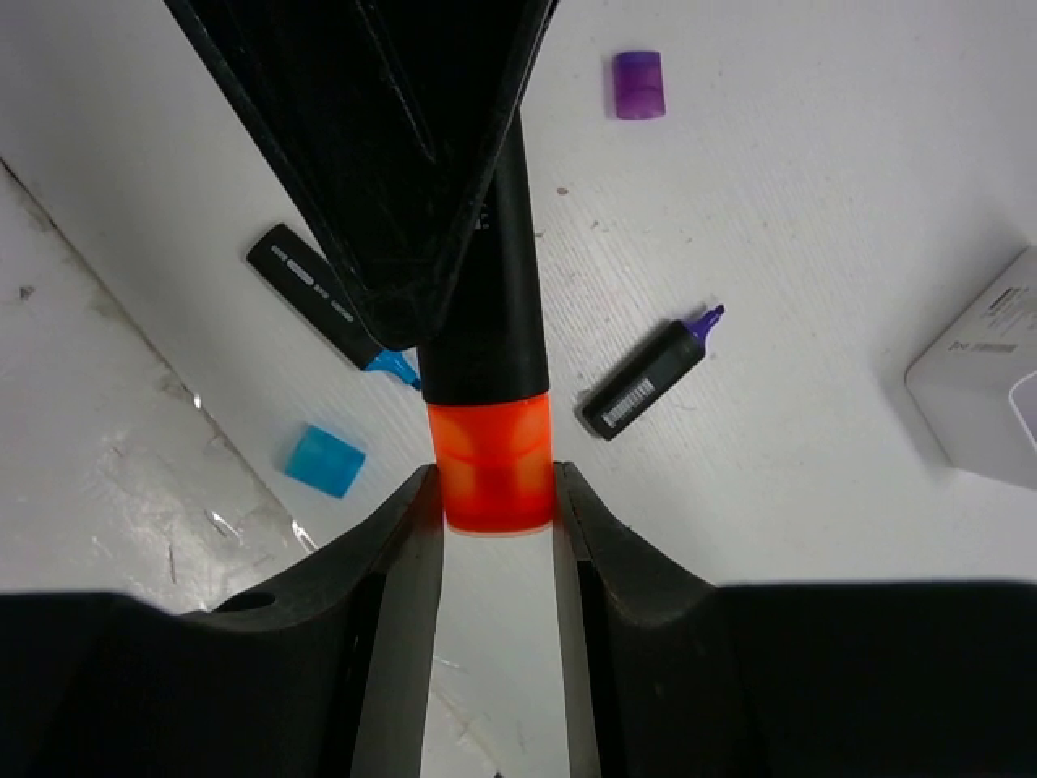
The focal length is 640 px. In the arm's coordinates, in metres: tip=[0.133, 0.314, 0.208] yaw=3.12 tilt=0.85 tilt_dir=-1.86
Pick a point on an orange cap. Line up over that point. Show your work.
Orange cap: at (495, 461)
Where the gripper would land: (499, 476)
Error right in the image ~ -0.004 m
Error up in the image ~ 0.006 m
Image right, in the arm's axes = (cos(yaw), sin(yaw)) = (cos(3.12), sin(3.12)) = (-1.000, 0.022)
Image up, in the arm's axes = (-sin(yaw), cos(yaw)) = (-0.022, -1.000)
Move = error right * image right + error up * image up = -0.004 * (-1.000, 0.022) + 0.006 * (-0.022, -1.000) = (0.004, -0.006) m
Target = tip + move = (0.133, 0.314) + (0.004, -0.006) = (0.137, 0.308) m
Distance to move = sqrt(0.004**2 + (-0.006)**2) = 0.007 m
Lined up to begin with (within 0.02 m)? 0.007 < 0.02, so yes
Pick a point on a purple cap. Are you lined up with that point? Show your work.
Purple cap: at (635, 68)
Where the gripper would land: (499, 476)
Error right in the image ~ 0.116 m
Error up in the image ~ 0.173 m
Image right, in the arm's axes = (cos(yaw), sin(yaw)) = (cos(3.12), sin(3.12)) = (-1.000, 0.022)
Image up, in the arm's axes = (-sin(yaw), cos(yaw)) = (-0.022, -1.000)
Move = error right * image right + error up * image up = 0.116 * (-1.000, 0.022) + 0.173 * (-0.022, -1.000) = (-0.120, -0.170) m
Target = tip + move = (0.133, 0.314) + (-0.120, -0.170) = (0.013, 0.144) m
Distance to move = sqrt((-0.120)**2 + (-0.170)**2) = 0.208 m
Lined up (within 0.02 m)? 0.208 >= 0.02, so no
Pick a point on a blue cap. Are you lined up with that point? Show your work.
Blue cap: at (326, 462)
Where the gripper would land: (499, 476)
Error right in the image ~ -0.041 m
Error up in the image ~ -0.022 m (measured parallel to the ground, though from here the point appears above the landing spot)
Image right, in the arm's axes = (cos(yaw), sin(yaw)) = (cos(3.12), sin(3.12)) = (-1.000, 0.022)
Image up, in the arm's axes = (-sin(yaw), cos(yaw)) = (-0.022, -1.000)
Move = error right * image right + error up * image up = -0.041 * (-1.000, 0.022) + (-0.022) * (-0.022, -1.000) = (0.041, 0.021) m
Target = tip + move = (0.133, 0.314) + (0.041, 0.021) = (0.174, 0.335) m
Distance to move = sqrt(0.041**2 + 0.021**2) = 0.046 m
Lined up (within 0.02 m)? 0.046 >= 0.02, so no
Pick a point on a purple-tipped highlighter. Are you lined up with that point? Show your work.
Purple-tipped highlighter: at (674, 349)
Where the gripper would land: (499, 476)
Error right in the image ~ 0.142 m
Error up in the image ~ 0.030 m
Image right, in the arm's axes = (cos(yaw), sin(yaw)) = (cos(3.12), sin(3.12)) = (-1.000, 0.022)
Image up, in the arm's axes = (-sin(yaw), cos(yaw)) = (-0.022, -1.000)
Move = error right * image right + error up * image up = 0.142 * (-1.000, 0.022) + 0.030 * (-0.022, -1.000) = (-0.143, -0.027) m
Target = tip + move = (0.133, 0.314) + (-0.143, -0.027) = (-0.010, 0.287) m
Distance to move = sqrt((-0.143)**2 + (-0.027)**2) = 0.146 m
Lined up (within 0.02 m)? 0.146 >= 0.02, so no
